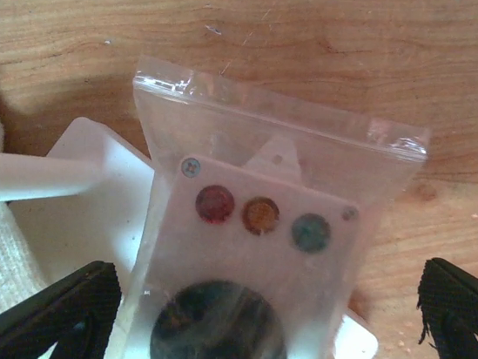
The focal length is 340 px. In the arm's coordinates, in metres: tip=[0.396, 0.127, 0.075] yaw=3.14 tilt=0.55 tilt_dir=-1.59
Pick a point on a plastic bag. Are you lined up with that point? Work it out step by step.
Plastic bag: at (273, 185)
Spot straight below the gripper: (269, 275)
Offset right in the picture ≈ 0.001 m
Offset up in the picture ≈ 0.026 m
Picture right, in the arm's axes = (cos(yaw), sin(yaw)) = (cos(3.14), sin(3.14)) = (-1.000, 0.002)
Picture up, in the arm's axes = (-sin(yaw), cos(yaw)) = (-0.002, -1.000)
Move = offset right × picture right + offset up × picture up = 0.001 × (-1.000, 0.002) + 0.026 × (-0.002, -1.000) = (-0.001, -0.026) m
New position = tip + move = (0.396, 0.127) + (-0.001, -0.026) = (0.395, 0.101) m
Distance to move = √((-0.001)² + (-0.026)²) = 0.026 m
Lined up (within 0.02 m)? 0.026 ≥ 0.02, so no
